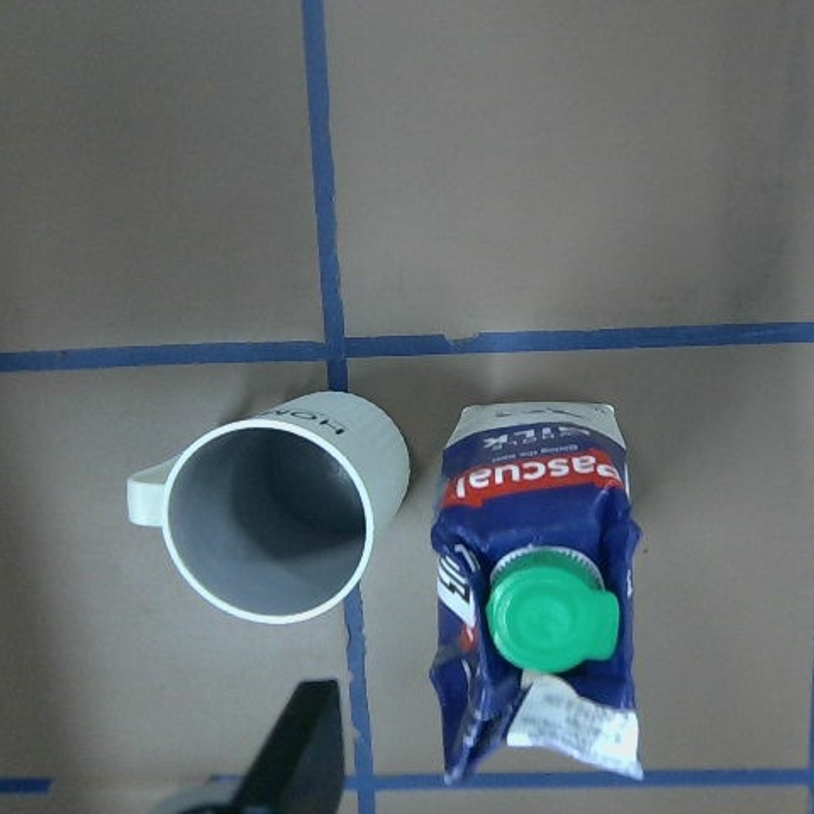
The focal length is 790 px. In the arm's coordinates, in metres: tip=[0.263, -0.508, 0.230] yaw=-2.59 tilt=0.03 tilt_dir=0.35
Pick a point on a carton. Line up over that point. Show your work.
Carton: at (536, 592)
Spot straight below the gripper: (566, 575)
Error right in the picture ≈ -0.009 m
Error up in the picture ≈ -0.005 m
Picture right, in the arm's axes = (cos(yaw), sin(yaw)) = (cos(-2.59), sin(-2.59)) = (-0.852, -0.524)
Picture up, in the arm's axes = (-sin(yaw), cos(yaw)) = (0.524, -0.852)
Move = error right * picture right + error up * picture up = -0.009 * (-0.852, -0.524) + (-0.005) * (0.524, -0.852) = (0.005, 0.009) m
Goal = tip + move = (0.263, -0.508) + (0.005, 0.009) = (0.268, -0.499) m
Distance to move = sqrt(0.005^2 + 0.009^2) = 0.010 m
Lined up to begin with (within 0.02 m)? 0.010 < 0.02, so yes
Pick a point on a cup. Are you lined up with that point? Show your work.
Cup: at (268, 518)
Spot straight below the gripper: (566, 575)
Error right in the picture ≈ -0.143 m
Error up in the picture ≈ -0.017 m, ignoring height (the point only appears above the landing spot because of the viewpoint)
Picture right, in the arm's axes = (cos(yaw), sin(yaw)) = (cos(-2.59), sin(-2.59)) = (-0.852, -0.524)
Picture up, in the arm's axes = (-sin(yaw), cos(yaw)) = (0.524, -0.852)
Move = error right * picture right + error up * picture up = -0.143 * (-0.852, -0.524) + (-0.017) * (0.524, -0.852) = (0.113, 0.089) m
Goal = tip + move = (0.263, -0.508) + (0.113, 0.089) = (0.376, -0.419) m
Distance to move = sqrt(0.113^2 + 0.089^2) = 0.144 m
Lined up (within 0.02 m)? 0.144 >= 0.02, so no
